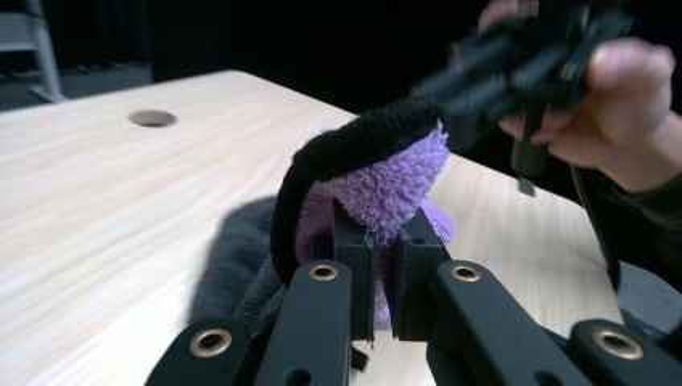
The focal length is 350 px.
> I'd like to know which is nearer the camera: the spot at pixel (x=254, y=124) or the cloth near (x=386, y=171).
The cloth near (x=386, y=171)
> How much more distant from the viewpoint is the spot at pixel (x=217, y=95) than the spot at pixel (x=431, y=287)?
437 millimetres
> Find the distance between the spot at pixel (x=82, y=41) and the camera.
2049 millimetres
> What's the range from the camera to the spot at pixel (x=565, y=282)?
327 millimetres
> Tell me the distance from the camera to the spot at pixel (x=86, y=266).
225 millimetres
> How far does the camera sit from the spot at pixel (x=369, y=132)?
80 millimetres
> How far does the spot at pixel (x=82, y=41) sit from the cloth near (x=386, y=171)?
2653 millimetres
